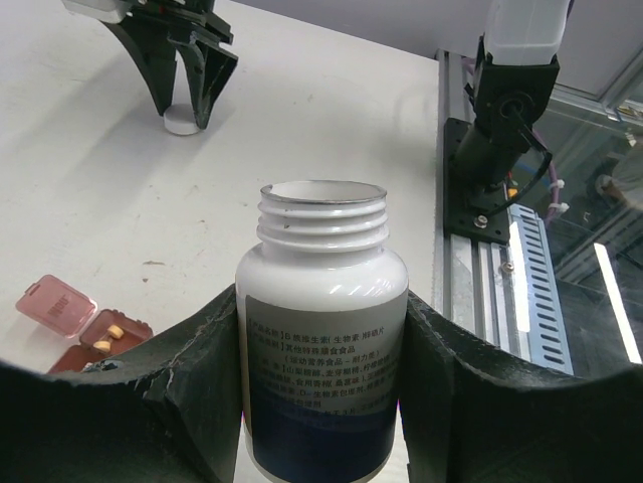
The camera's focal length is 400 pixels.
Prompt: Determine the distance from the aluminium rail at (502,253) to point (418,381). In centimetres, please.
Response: roughly 33.9 centimetres

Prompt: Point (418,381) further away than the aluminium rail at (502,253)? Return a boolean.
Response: false

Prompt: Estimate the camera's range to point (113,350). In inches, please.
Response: Depth: 9.8 inches.

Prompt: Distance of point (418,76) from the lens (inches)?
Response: Roughly 22.8 inches from the viewpoint.

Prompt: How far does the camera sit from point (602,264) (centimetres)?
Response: Point (602,264) sits about 41.8 centimetres away.

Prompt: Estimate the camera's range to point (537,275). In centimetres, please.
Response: It's roughly 39.0 centimetres from the lens.

